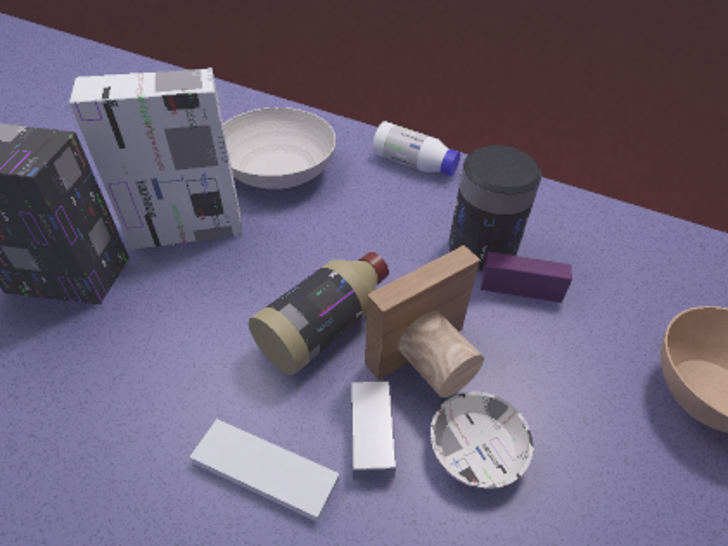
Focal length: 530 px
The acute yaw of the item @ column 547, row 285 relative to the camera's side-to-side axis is 11 deg.
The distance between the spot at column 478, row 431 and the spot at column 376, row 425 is 85 mm.
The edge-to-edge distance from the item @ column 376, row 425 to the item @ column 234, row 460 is 10 mm.
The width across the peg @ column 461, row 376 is 47 mm.
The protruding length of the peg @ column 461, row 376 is 53 mm.
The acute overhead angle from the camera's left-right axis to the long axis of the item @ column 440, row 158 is 30 deg.
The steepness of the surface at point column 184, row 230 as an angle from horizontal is 90 deg.
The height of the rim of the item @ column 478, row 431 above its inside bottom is 16 mm.
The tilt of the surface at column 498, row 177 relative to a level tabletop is 1 deg.
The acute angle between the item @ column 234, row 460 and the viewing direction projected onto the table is 67 deg.
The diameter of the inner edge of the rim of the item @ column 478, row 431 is 73 mm.
